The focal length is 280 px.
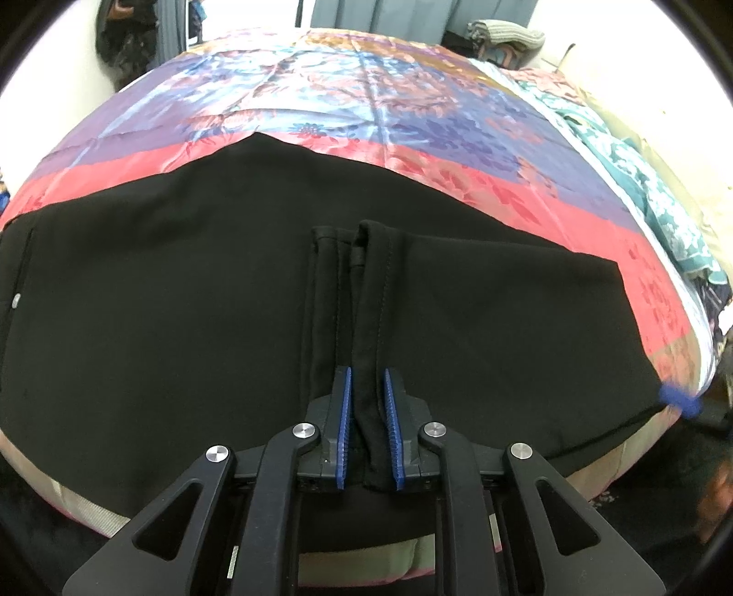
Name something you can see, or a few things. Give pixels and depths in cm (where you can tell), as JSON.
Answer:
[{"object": "bedspread", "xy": [367, 115], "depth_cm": 32.0}, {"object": "small button", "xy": [15, 300]}, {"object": "teal patterned cloth", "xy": [660, 193]}, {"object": "black pants", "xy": [161, 321], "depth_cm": 12.1}]

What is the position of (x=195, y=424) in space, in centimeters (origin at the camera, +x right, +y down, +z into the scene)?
(-7.6, 5.4, 10.4)

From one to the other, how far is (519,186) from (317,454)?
37.0 centimetres

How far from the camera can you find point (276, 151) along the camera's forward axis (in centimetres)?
18.2

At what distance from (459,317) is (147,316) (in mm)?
170

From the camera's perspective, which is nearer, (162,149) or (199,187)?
(199,187)

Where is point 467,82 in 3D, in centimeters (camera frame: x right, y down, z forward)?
(32.7, -69.8, 64.1)

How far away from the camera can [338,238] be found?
15.4 cm

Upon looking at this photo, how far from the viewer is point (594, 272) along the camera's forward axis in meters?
0.183

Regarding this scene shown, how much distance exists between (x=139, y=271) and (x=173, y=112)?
0.340 m

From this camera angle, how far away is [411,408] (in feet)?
0.296

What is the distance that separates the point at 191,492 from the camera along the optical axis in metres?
0.051

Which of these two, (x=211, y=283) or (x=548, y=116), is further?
(x=548, y=116)

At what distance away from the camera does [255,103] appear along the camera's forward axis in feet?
0.986

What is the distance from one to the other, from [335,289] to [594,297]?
0.685 feet

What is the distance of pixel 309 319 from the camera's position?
0.136m

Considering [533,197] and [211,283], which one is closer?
[211,283]

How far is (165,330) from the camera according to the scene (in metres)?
0.120
